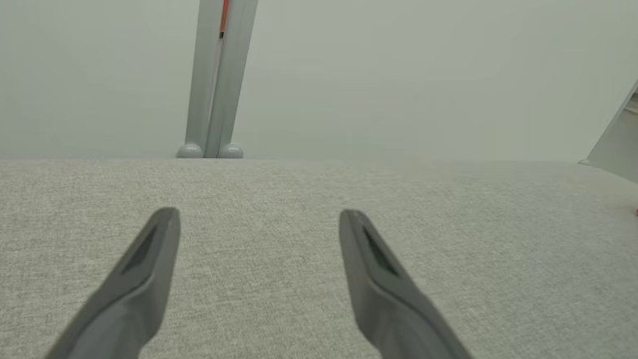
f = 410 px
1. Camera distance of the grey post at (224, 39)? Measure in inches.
approx. 21.7 in
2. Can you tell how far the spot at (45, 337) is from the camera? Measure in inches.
approx. 5.1 in
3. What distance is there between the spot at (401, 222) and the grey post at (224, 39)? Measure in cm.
approx. 39.5 cm
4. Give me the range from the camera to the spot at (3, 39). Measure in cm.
approx. 41.8 cm
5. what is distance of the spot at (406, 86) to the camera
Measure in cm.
approx. 73.8 cm
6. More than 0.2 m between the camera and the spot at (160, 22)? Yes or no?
yes
